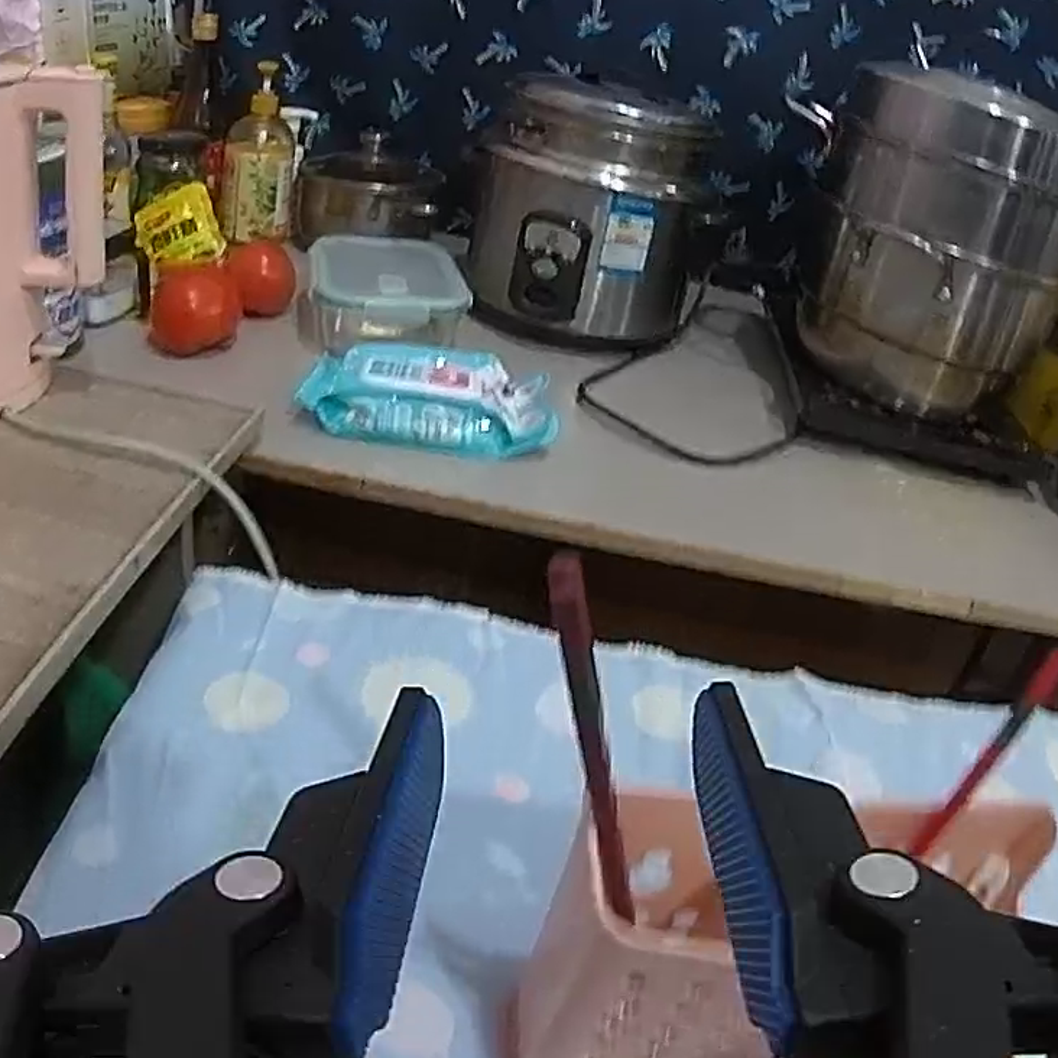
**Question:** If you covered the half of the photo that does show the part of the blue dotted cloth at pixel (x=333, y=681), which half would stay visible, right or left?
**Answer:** right

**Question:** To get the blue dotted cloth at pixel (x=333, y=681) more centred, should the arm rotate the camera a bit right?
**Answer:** no

